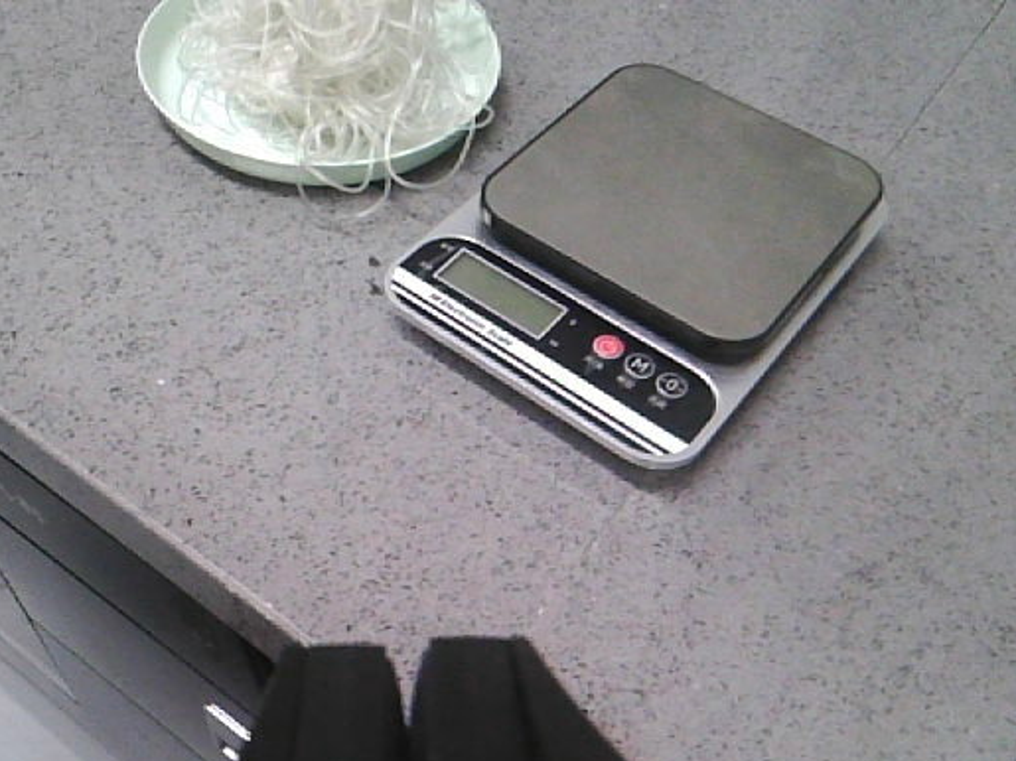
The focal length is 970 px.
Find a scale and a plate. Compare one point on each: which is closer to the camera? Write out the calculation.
Scale: at (638, 265), depth ≈ 39.7 cm
Plate: at (229, 138), depth ≈ 46.9 cm
Depths: 39.7 < 46.9
Answer: scale
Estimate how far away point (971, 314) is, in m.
0.440
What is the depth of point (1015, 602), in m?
0.356
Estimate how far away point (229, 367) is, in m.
0.402
